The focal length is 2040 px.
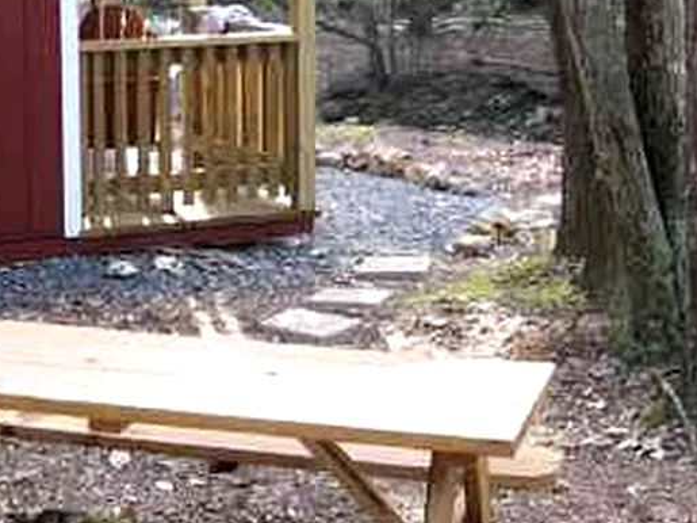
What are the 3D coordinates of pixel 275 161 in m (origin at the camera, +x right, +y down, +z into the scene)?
(-0.38, -0.51, 10.56)

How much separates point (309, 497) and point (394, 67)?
47.8ft

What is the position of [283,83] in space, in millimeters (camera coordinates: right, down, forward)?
(-331, -911, 10437)

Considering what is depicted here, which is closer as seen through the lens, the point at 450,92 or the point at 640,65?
the point at 640,65

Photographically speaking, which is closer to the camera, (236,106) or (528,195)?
(236,106)

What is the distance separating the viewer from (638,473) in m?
6.44

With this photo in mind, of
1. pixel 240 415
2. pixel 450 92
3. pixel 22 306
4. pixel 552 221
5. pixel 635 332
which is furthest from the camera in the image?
pixel 450 92

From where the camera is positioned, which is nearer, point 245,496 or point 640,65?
point 245,496

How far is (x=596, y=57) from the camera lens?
7330mm

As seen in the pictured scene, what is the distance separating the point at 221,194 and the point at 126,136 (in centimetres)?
62

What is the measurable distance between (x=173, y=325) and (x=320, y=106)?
440 inches

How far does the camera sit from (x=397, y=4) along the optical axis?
66.9 ft

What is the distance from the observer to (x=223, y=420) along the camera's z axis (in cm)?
420

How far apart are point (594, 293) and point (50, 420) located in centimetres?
360

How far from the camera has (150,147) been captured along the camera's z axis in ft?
33.7

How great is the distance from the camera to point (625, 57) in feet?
25.3

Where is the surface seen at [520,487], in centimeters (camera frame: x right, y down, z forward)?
(40, 53, 493)

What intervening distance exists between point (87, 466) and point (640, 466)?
1721 mm

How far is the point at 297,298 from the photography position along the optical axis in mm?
9304

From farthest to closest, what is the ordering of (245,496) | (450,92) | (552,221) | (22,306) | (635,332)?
(450,92), (552,221), (22,306), (635,332), (245,496)

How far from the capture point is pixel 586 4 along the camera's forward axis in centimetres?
732

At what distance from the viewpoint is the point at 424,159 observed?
576 inches

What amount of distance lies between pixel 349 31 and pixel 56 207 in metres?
11.5
